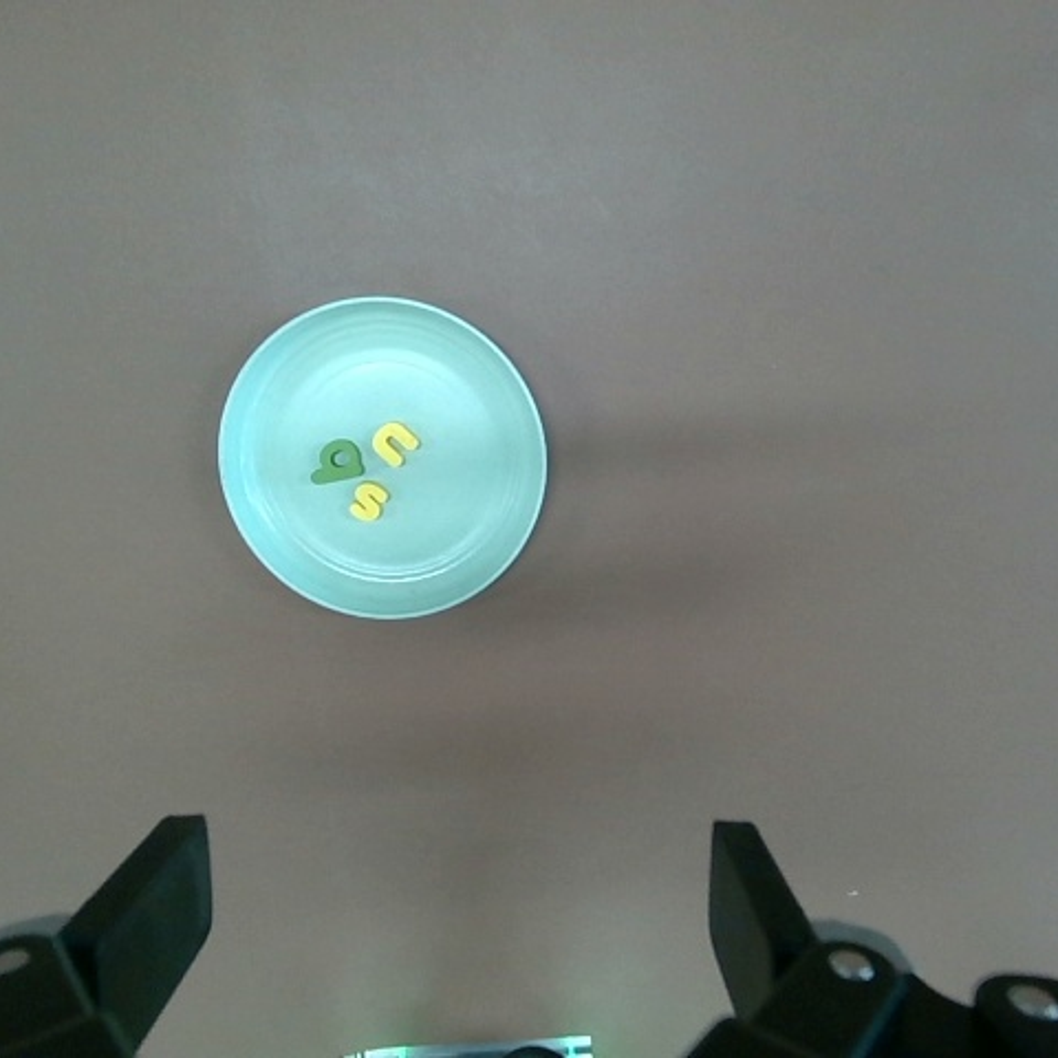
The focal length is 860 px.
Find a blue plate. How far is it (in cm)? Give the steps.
Position in the image: (380, 452)
Opposite edges: (219, 458), (545, 458)
Size in pixels = 545 - 219 = 326 px
Physical size ≈ 19.7 cm
Depth = focal length · physical size / size in pixels = 860 · 19.7 / 326 = 52.0 cm
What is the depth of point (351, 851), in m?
0.604
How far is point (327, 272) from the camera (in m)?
0.511
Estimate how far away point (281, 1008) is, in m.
0.637
